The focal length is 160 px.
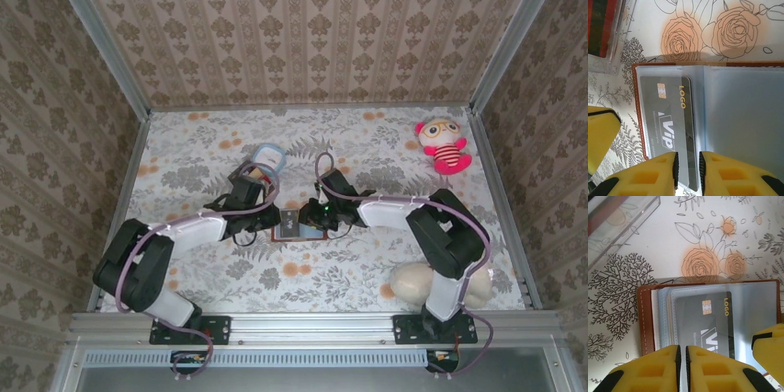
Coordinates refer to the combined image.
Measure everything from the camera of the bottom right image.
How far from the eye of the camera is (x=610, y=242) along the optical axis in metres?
0.103

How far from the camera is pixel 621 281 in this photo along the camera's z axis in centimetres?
10.7

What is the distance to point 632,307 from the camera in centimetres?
11.1

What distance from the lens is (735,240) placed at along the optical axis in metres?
0.160

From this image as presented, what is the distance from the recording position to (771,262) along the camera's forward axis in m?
0.190

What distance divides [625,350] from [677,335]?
3.8 cm

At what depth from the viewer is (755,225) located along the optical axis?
0.575 feet

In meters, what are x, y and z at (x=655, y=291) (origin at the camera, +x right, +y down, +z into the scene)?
(-0.022, -0.002, 0.111)

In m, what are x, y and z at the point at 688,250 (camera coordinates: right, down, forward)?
(0.002, -0.036, 0.134)

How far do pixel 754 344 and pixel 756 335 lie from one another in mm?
14

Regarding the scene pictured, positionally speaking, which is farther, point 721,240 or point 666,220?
point 721,240

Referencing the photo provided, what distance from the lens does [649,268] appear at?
0.383 feet

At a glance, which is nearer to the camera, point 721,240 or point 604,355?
point 604,355

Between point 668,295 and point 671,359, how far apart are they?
0.051 meters

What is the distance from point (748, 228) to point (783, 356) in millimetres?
128

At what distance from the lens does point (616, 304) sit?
0.347 feet

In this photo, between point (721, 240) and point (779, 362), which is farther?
point (721, 240)
